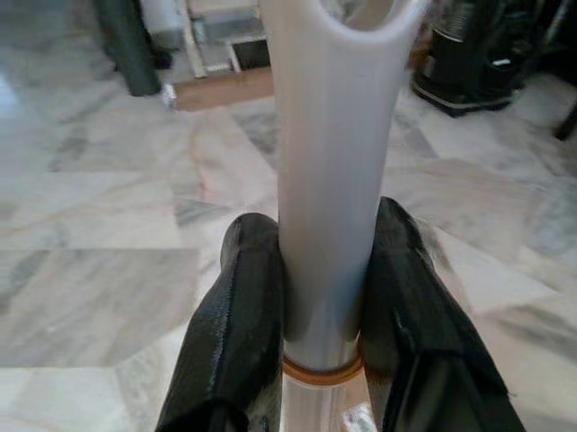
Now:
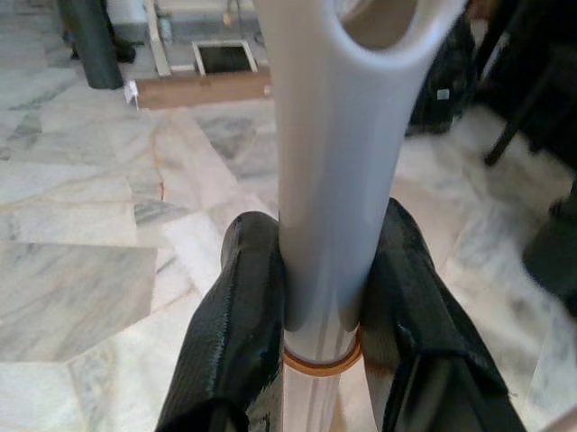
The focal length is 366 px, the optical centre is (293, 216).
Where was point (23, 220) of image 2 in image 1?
[72, 228]
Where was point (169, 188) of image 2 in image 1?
[209, 188]
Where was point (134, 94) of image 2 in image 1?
[172, 98]
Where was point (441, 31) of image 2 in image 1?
moved
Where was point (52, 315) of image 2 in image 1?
[100, 320]
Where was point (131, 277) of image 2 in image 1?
[174, 280]
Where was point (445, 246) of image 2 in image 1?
[516, 232]
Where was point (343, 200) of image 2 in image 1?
moved
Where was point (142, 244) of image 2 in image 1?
[185, 245]
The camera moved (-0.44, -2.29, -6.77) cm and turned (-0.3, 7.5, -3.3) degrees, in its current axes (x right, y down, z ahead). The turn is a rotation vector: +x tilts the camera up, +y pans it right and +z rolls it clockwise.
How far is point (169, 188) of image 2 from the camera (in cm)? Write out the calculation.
Match in image 1: (209, 188)
Lens distortion: small
Without the rotation = (209, 188) rotated by (0.3, -7.5, 3.3) degrees = (159, 179)
Disparity in x = 159 - 169 = -10 px
Pixels from centre = 159 - 293 = -134 px
Depth = (focal length * move right - pixels from centre * move ahead) / disparity = (366 * (-0.44) - (-134) * (-6.77)) / (-10) = (-161.04 - 907.18) / (-10) = -1068.22 / (-10) = 106.8 cm
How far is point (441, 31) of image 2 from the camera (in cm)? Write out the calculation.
Match in image 1: it moved, so can't triangulate
Depth by eye: about 6.4 cm
